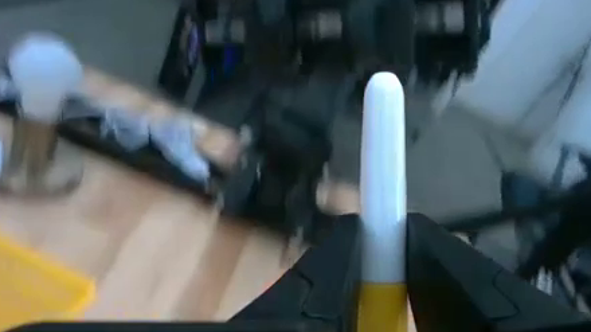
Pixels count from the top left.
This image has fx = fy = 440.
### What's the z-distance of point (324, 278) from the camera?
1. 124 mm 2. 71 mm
2.

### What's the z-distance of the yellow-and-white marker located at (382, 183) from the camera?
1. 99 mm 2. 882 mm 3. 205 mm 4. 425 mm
1.

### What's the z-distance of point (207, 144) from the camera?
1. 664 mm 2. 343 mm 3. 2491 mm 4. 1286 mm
1.

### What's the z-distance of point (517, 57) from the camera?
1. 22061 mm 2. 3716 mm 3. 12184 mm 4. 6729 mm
2.

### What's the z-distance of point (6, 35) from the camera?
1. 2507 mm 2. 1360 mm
1.

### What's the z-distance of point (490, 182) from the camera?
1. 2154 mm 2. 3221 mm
2.

